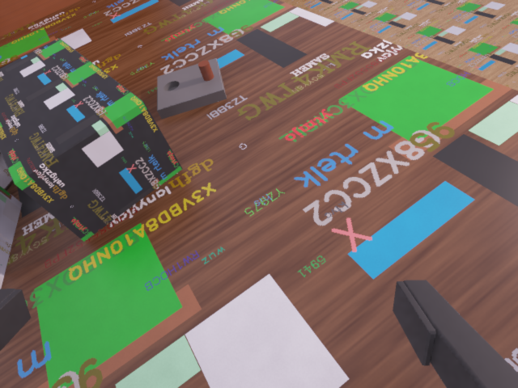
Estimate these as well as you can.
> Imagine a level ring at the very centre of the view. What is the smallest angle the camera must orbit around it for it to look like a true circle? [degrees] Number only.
41
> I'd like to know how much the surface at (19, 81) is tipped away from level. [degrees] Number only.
0
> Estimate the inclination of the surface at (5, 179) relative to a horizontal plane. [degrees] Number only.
89
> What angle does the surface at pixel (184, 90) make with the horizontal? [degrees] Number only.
0
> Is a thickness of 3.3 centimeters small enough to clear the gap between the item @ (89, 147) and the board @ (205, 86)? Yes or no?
no
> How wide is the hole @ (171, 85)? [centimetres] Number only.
1.6
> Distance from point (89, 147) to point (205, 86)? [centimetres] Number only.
13.8
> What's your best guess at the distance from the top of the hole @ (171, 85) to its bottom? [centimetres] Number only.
0.6
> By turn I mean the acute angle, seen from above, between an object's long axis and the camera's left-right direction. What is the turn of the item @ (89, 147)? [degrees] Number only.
49
